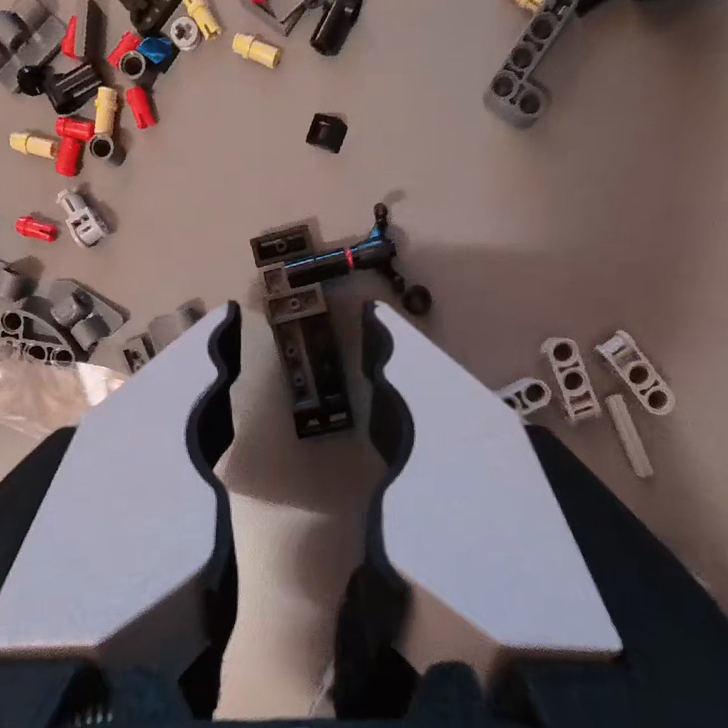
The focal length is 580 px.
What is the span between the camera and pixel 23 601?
6.3 cm

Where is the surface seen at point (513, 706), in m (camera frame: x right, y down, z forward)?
(0.015, 0.036, 0.063)

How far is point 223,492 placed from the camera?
0.08 meters

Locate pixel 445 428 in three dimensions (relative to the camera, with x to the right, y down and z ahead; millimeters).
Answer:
(12, 10, 95)

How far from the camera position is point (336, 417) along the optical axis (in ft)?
0.52

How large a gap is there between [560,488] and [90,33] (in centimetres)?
16.1

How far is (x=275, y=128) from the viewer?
6.17 inches

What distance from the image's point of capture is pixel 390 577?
70 mm

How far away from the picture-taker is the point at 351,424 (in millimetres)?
158

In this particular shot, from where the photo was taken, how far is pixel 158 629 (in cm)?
6.4

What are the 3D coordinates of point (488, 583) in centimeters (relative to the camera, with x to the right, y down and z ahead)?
(1.4, 2.6, 7.1)

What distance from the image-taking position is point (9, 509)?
74 millimetres

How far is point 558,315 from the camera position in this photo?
0.532ft
